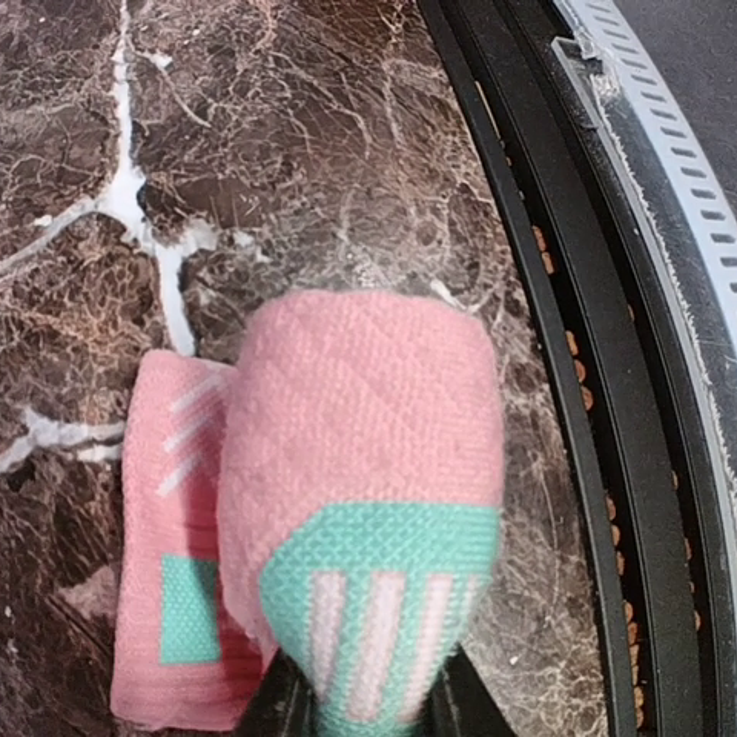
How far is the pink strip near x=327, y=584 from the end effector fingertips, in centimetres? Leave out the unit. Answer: 3.1
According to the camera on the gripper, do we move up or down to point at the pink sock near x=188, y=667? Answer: down
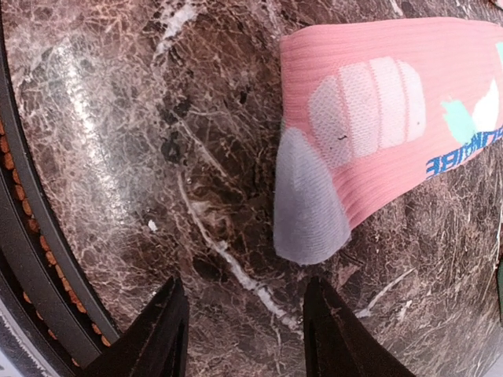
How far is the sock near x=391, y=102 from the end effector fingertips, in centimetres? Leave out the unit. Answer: 9.2
